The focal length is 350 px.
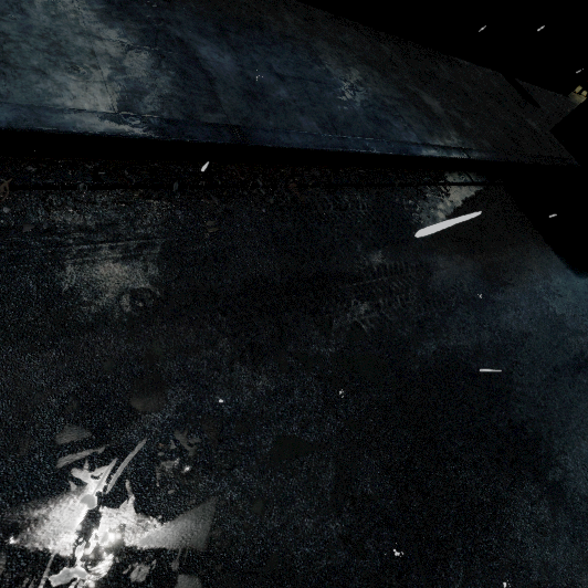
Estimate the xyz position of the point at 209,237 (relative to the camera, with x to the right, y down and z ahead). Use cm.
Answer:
(-85, -57, 355)

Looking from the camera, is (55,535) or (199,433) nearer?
(55,535)

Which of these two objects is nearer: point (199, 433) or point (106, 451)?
point (106, 451)

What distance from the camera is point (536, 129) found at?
10.2 meters

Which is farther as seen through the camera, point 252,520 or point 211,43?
point 211,43

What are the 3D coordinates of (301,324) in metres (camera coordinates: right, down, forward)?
(0.07, 0.30, 3.51)

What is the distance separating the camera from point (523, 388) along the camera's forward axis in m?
4.50

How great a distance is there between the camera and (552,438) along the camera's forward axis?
4262 mm

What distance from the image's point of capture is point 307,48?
6.22 m

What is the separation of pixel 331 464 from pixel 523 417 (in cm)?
274

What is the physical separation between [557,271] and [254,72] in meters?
6.39

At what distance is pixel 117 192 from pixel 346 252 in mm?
2564

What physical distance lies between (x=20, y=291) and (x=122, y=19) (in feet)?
12.4

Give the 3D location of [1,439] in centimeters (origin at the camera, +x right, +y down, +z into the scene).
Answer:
(-176, 87, 213)

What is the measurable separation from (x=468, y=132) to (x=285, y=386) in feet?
24.1

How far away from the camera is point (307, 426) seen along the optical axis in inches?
119

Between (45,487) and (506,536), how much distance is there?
3.81 m

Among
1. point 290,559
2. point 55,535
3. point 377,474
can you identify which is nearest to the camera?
point 55,535

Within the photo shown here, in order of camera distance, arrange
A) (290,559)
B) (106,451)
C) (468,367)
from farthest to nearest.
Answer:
(468,367), (290,559), (106,451)

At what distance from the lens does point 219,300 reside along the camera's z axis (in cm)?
324

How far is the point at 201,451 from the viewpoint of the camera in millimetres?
2567

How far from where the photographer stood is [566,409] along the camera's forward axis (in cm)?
466

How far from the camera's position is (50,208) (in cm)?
298
